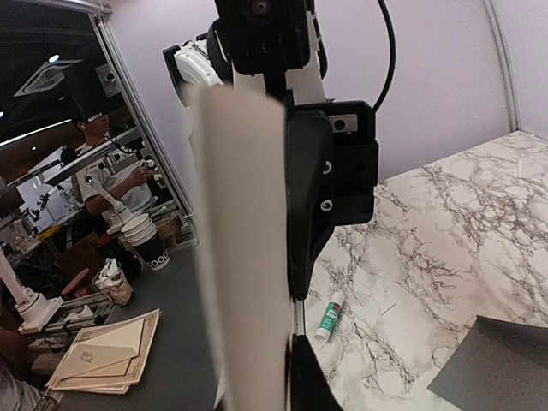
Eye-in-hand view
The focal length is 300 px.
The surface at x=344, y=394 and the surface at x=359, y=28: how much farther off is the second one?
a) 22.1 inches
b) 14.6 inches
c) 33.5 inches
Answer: a
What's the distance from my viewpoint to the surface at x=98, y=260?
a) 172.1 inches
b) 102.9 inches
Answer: b
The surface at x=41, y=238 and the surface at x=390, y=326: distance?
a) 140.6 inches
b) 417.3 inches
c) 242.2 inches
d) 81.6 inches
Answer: a
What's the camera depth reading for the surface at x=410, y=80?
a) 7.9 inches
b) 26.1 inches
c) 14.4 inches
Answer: b
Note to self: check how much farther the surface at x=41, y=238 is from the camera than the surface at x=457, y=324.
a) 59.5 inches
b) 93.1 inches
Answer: b
